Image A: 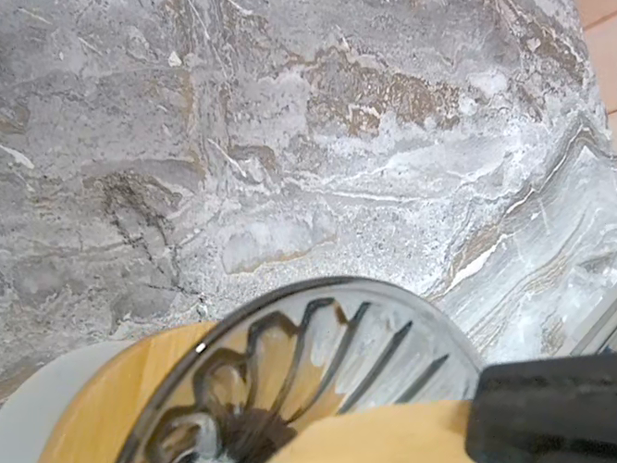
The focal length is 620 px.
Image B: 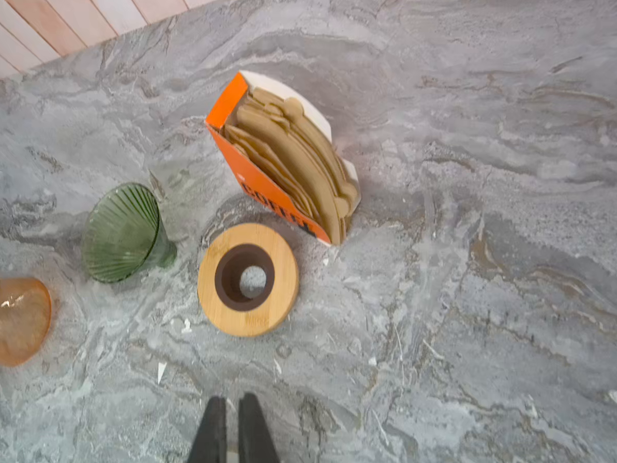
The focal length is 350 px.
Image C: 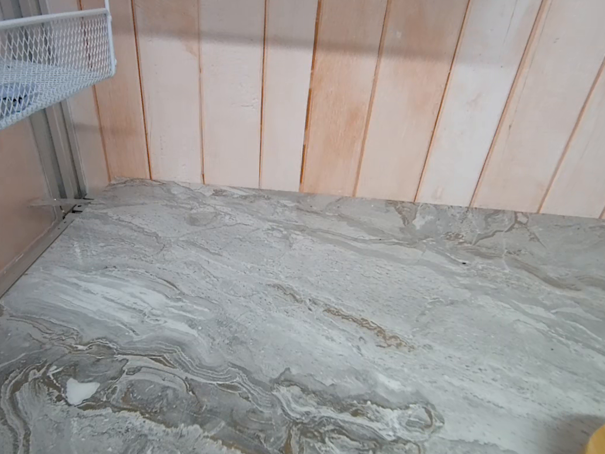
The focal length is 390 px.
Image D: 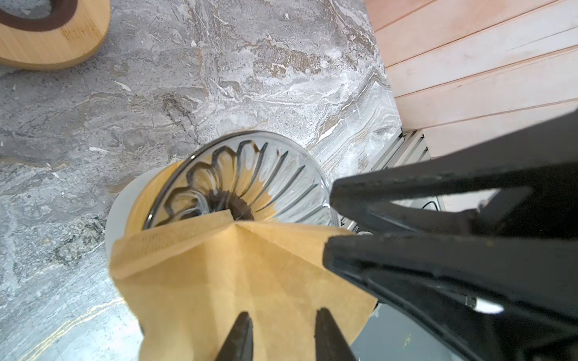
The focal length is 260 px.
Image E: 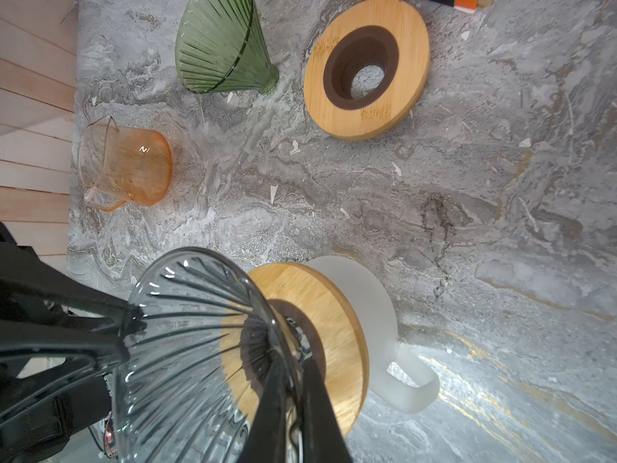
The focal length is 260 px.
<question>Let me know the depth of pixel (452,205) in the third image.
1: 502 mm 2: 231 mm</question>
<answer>1</answer>
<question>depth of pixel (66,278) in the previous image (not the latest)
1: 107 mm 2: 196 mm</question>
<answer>2</answer>
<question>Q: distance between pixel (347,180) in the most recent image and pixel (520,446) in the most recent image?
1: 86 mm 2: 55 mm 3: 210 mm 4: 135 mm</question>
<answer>3</answer>
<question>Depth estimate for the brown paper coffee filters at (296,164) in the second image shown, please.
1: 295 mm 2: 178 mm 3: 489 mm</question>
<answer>1</answer>
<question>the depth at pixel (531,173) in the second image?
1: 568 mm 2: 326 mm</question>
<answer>2</answer>
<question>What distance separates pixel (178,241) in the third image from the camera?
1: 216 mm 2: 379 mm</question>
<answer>2</answer>
